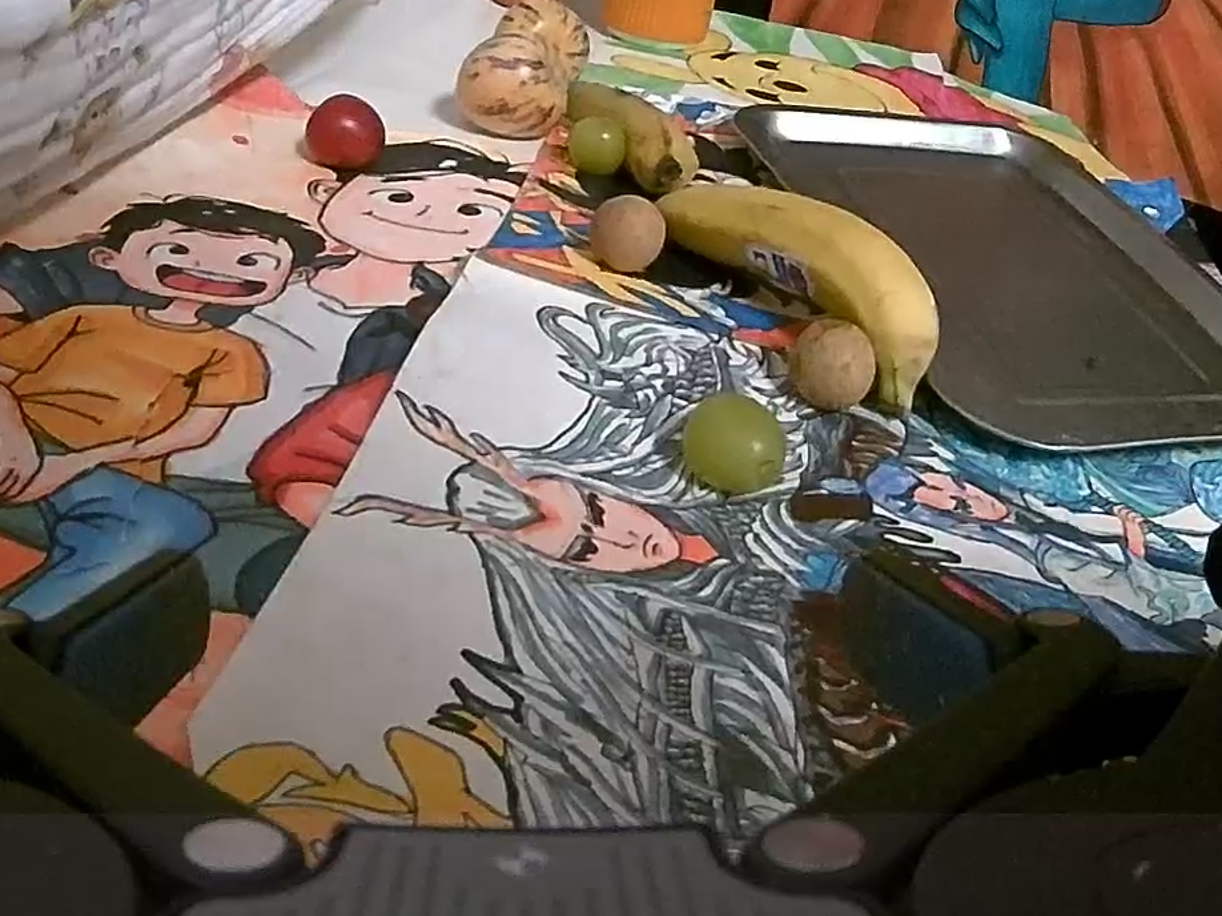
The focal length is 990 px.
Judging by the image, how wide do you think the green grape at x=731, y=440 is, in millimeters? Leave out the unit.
26
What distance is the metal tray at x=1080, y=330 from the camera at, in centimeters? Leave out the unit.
36.1
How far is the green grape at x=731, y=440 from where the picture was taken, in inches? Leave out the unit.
9.4
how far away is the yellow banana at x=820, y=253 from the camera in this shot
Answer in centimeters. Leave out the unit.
30.9
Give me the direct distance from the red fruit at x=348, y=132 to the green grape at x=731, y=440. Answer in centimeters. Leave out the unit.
22.1
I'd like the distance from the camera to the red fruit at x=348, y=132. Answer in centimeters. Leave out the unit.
39.1
